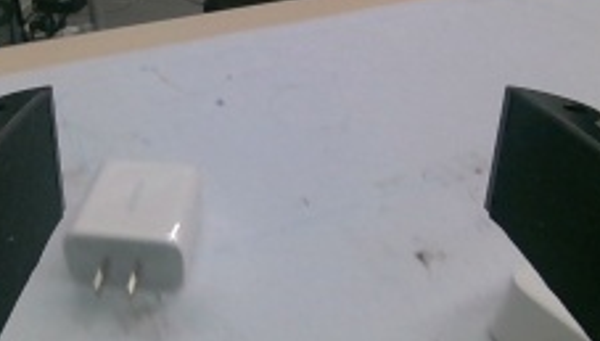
Can you tell me which is farther away, pixel (220, 278) or pixel (442, 199)? Format: JSON
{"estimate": "pixel (442, 199)"}
How far from pixel (572, 194) is pixel (334, 194)? Answer in meters. Format: JSON
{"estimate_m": 0.199}
Which sits in front relative to the camera, pixel (572, 194) or pixel (323, 149)? Format: JSON
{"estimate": "pixel (572, 194)"}
Is pixel (178, 149) less than 0.2 m from the camera? Format: JSON
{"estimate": false}
How far away from the viewer does pixel (418, 339) sit? Answer in meters. Format: JSON
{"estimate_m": 0.224}
what depth is pixel (334, 194) at
Answer in meters. Format: JSON
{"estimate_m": 0.286}
